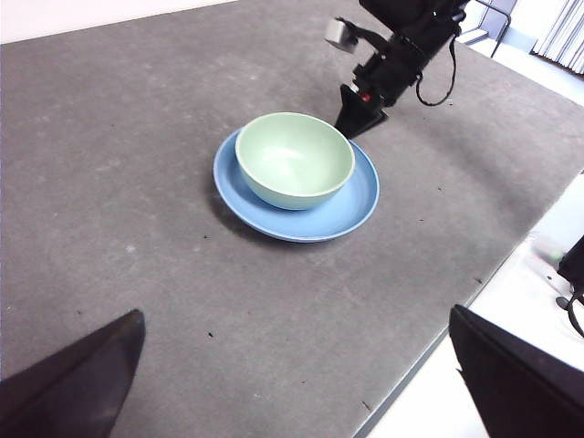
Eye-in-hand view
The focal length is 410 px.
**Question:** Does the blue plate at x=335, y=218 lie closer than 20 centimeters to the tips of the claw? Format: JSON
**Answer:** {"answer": false}

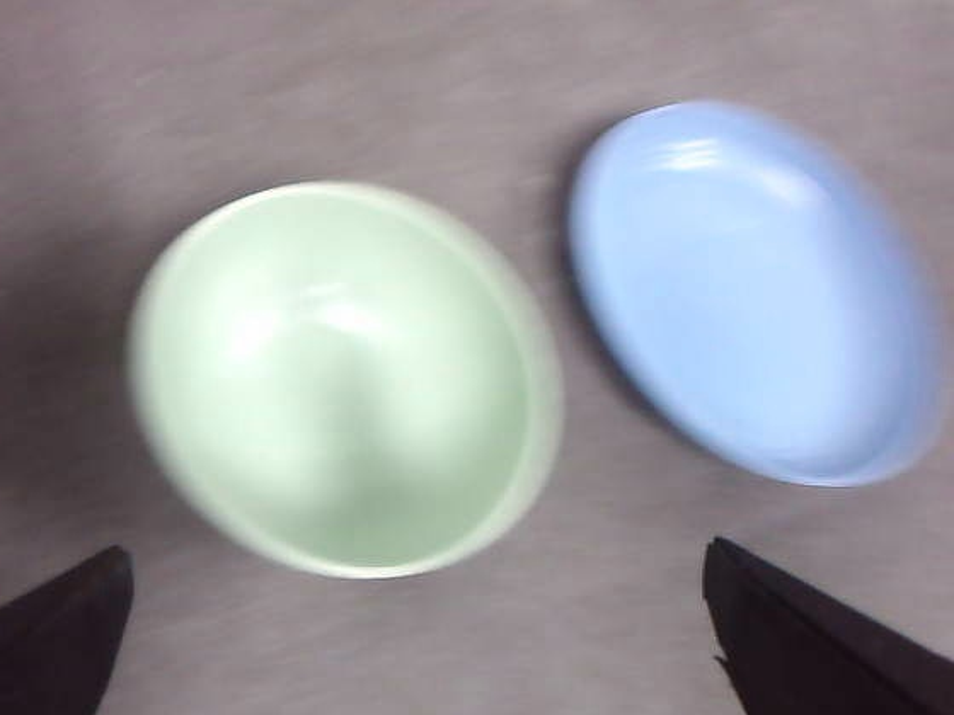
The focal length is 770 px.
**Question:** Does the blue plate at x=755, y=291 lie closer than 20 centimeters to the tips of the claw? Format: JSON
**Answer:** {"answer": false}

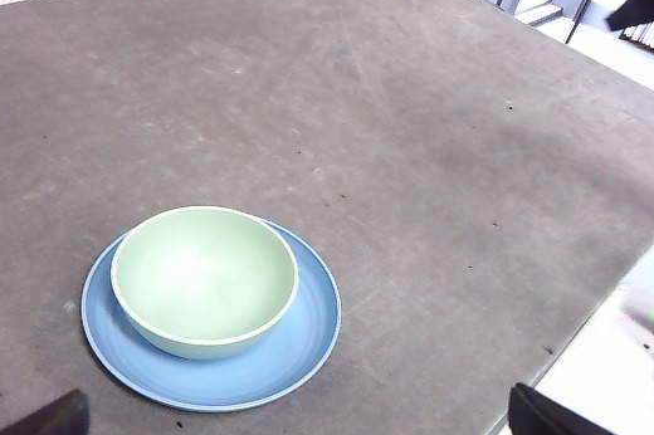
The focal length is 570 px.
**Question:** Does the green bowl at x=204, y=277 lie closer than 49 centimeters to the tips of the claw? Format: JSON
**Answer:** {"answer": true}

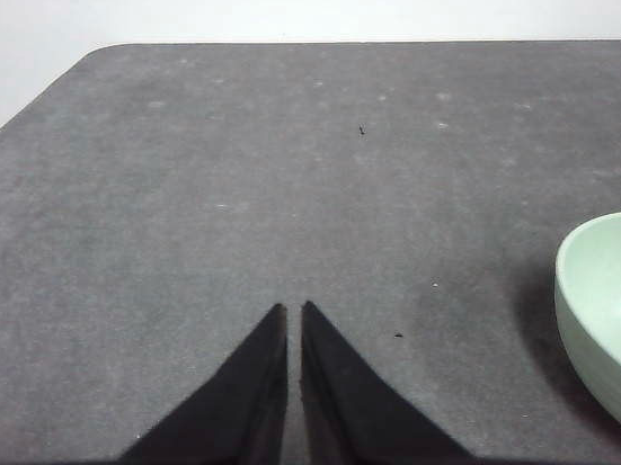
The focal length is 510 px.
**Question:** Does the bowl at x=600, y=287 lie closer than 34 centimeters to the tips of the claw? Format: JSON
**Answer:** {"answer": true}

